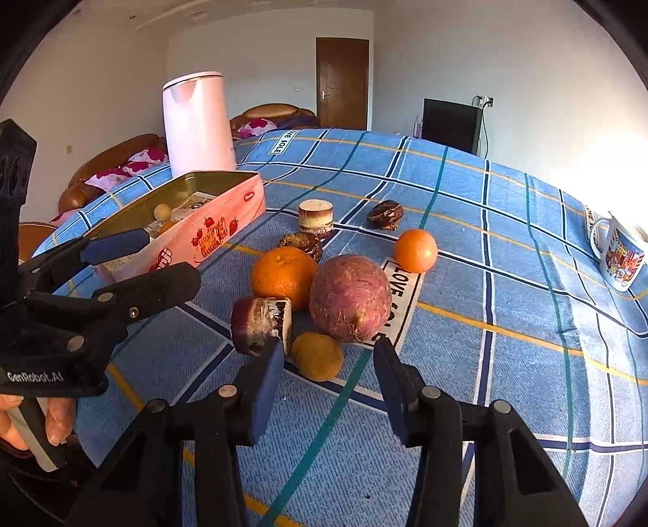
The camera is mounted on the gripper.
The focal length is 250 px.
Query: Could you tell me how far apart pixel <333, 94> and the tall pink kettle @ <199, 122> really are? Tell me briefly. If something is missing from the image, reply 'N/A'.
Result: Roughly 417 cm in a straight line.
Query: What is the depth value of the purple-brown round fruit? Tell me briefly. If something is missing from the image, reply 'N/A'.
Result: Looks like 12 cm.
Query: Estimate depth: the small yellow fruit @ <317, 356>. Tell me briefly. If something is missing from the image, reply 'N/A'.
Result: Estimated at 12 cm.
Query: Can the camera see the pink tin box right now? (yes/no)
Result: yes
